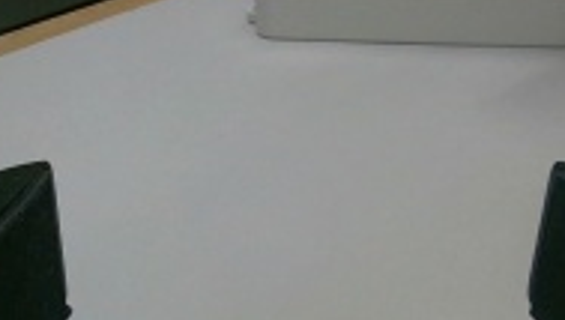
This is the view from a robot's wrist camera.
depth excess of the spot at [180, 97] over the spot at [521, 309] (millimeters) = 161
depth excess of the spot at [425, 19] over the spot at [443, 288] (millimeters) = 167
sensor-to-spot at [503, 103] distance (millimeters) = 348
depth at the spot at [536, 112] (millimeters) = 337
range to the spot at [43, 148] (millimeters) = 352
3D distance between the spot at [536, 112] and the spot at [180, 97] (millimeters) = 195
